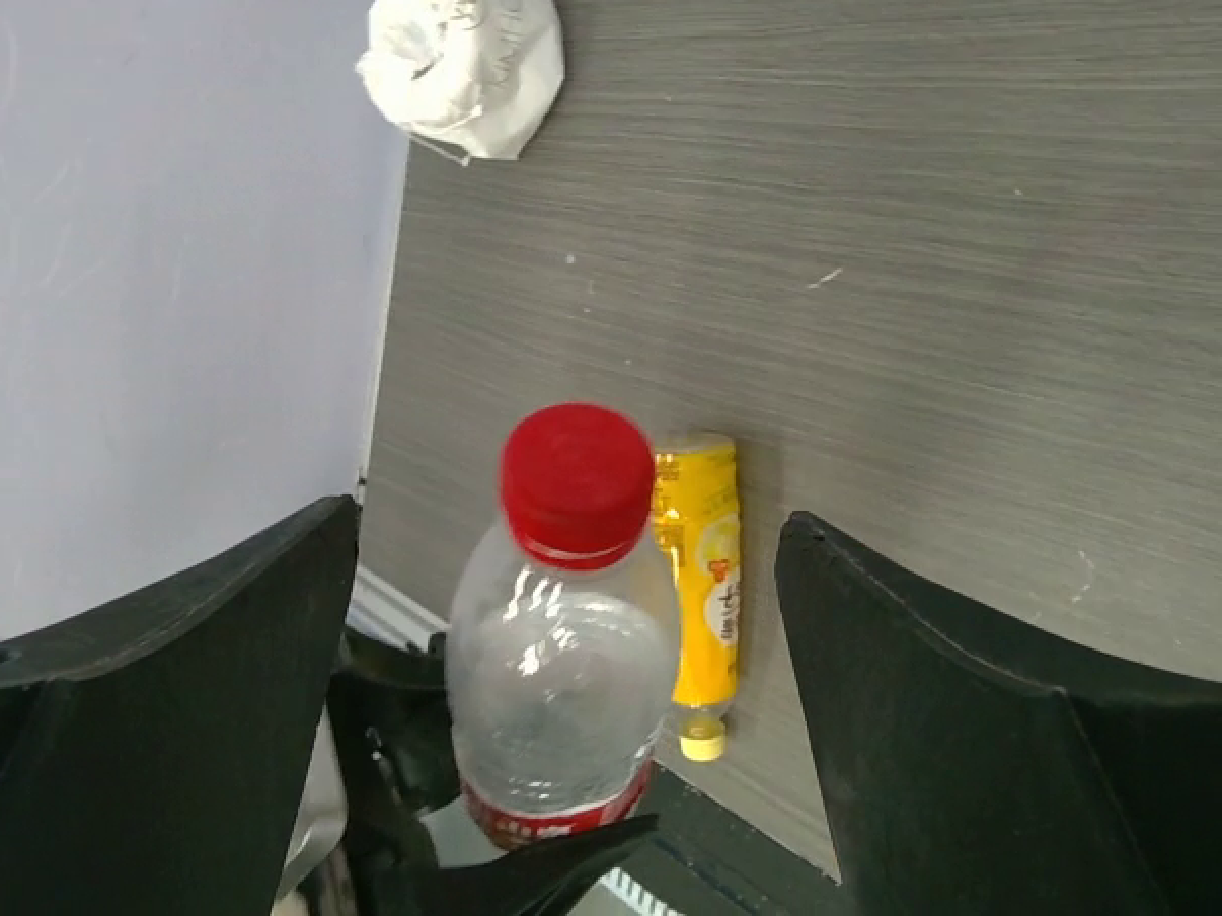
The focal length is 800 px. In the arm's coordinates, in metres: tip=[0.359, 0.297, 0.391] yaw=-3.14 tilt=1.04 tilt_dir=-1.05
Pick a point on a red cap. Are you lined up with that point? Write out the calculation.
Red cap: pixel (576, 461)
Spot straight below the gripper: (592, 519)
Offset right in the image: about -0.005 m
Offset up in the image: about 0.012 m
Image right, in the arm's axes = (cos(yaw), sin(yaw)) = (cos(-3.14), sin(-3.14)) = (-1.000, -0.002)
Image up, in the arm's axes = (-sin(yaw), cos(yaw)) = (0.002, -1.000)
Move = offset right * image right + offset up * image up = -0.005 * (-1.000, -0.002) + 0.012 * (0.002, -1.000) = (0.005, -0.012) m
Target = tip + move = (0.359, 0.297) + (0.005, -0.012) = (0.364, 0.285) m
Length of the move = sqrt(0.005^2 + (-0.012)^2) = 0.013 m
Lined up (within 0.02 m)? 0.013 < 0.02, so yes
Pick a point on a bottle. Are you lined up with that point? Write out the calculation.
Bottle: pixel (562, 633)
Spot straight below the gripper: (592, 519)
Offset right in the image: about -0.024 m
Offset up in the image: about -0.031 m
Image right, in the arm's axes = (cos(yaw), sin(yaw)) = (cos(-3.14), sin(-3.14)) = (-1.000, -0.002)
Image up, in the arm's axes = (-sin(yaw), cos(yaw)) = (0.002, -1.000)
Move = offset right * image right + offset up * image up = -0.024 * (-1.000, -0.002) + (-0.031) * (0.002, -1.000) = (0.024, 0.031) m
Target = tip + move = (0.359, 0.297) + (0.024, 0.031) = (0.383, 0.328) m
Length of the move = sqrt(0.024^2 + 0.031^2) = 0.039 m
Lined up (within 0.02 m)? 0.039 >= 0.02, so no
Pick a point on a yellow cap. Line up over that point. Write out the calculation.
Yellow cap: pixel (702, 738)
Spot straight below the gripper: (592, 519)
Offset right in the image: about -0.175 m (as if seen from straight overhead; perspective puts the point's pixel right of the landing spot)
Offset up in the image: about -0.199 m
Image right, in the arm's axes = (cos(yaw), sin(yaw)) = (cos(-3.14), sin(-3.14)) = (-1.000, -0.002)
Image up, in the arm's axes = (-sin(yaw), cos(yaw)) = (0.002, -1.000)
Move = offset right * image right + offset up * image up = -0.175 * (-1.000, -0.002) + (-0.199) * (0.002, -1.000) = (0.175, 0.199) m
Target = tip + move = (0.359, 0.297) + (0.175, 0.199) = (0.534, 0.496) m
Length of the move = sqrt(0.175^2 + 0.199^2) = 0.265 m
Already lined up (within 0.02 m)? 0.265 >= 0.02, so no
